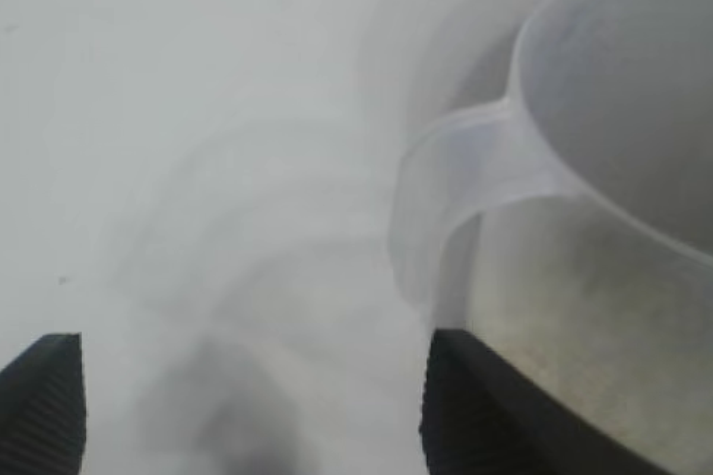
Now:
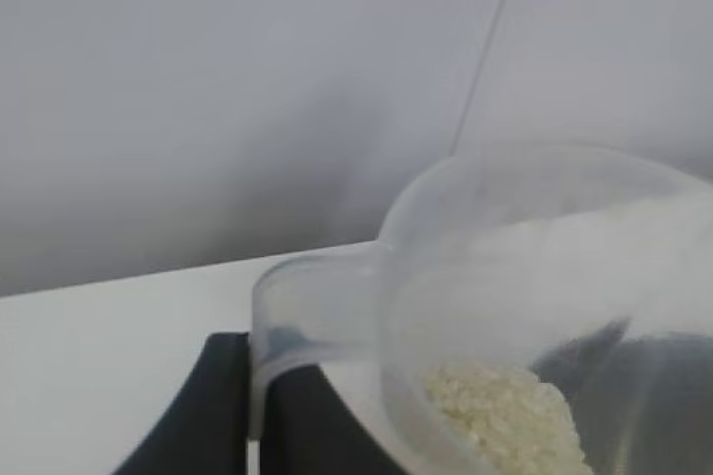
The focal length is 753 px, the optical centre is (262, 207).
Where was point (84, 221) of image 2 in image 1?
out of view
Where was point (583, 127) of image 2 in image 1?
out of view
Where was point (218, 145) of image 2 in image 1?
out of view
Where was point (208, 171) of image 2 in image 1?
out of view
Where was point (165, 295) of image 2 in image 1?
out of view
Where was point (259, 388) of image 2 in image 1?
on the gripper
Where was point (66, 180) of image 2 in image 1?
out of view
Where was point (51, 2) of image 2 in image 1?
out of view
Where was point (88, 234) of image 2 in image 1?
out of view
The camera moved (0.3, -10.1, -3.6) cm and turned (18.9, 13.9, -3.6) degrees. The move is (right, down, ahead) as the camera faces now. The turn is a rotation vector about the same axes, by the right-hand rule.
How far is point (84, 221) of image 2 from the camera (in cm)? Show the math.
Match in image 1: out of view, so can't triangulate
Estimated depth: about 51.1 cm
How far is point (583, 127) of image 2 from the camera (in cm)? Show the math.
Match in image 1: out of view, so can't triangulate
Estimated depth: about 65.0 cm
